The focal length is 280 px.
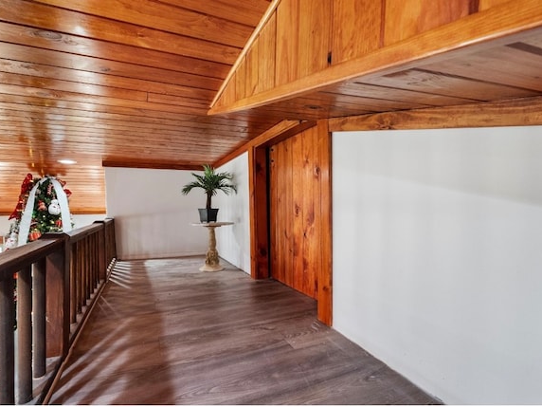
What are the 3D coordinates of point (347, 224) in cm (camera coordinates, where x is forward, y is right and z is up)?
(194, 52, -14)

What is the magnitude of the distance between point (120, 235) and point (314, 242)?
375 cm

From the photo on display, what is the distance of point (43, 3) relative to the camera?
1273 millimetres

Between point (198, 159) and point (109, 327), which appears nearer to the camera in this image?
point (109, 327)

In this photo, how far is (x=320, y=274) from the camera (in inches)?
87.2

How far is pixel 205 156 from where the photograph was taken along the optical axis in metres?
4.55

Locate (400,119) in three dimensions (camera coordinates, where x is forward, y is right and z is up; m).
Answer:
(1.52, 0.68, 0.45)

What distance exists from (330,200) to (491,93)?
1.16 m

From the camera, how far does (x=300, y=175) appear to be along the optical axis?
286 centimetres

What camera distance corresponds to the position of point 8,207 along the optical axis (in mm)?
5702

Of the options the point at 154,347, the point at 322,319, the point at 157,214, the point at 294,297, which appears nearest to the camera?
the point at 154,347

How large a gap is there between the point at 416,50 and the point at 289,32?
2.62 ft

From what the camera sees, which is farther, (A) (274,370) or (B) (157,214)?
(B) (157,214)

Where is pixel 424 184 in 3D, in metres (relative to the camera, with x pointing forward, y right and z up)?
(1.41, 0.76, 0.09)

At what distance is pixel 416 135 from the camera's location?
1.45 m

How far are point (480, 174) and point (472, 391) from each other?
36.2 inches

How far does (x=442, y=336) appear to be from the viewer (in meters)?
1.34

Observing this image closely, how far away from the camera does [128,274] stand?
378 cm

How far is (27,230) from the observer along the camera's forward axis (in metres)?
2.68

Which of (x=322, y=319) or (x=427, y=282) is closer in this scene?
(x=427, y=282)

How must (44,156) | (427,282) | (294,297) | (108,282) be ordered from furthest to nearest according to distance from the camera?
1. (44,156)
2. (108,282)
3. (294,297)
4. (427,282)

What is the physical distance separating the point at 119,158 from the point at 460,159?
4.75 meters

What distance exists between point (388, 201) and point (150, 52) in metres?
1.63
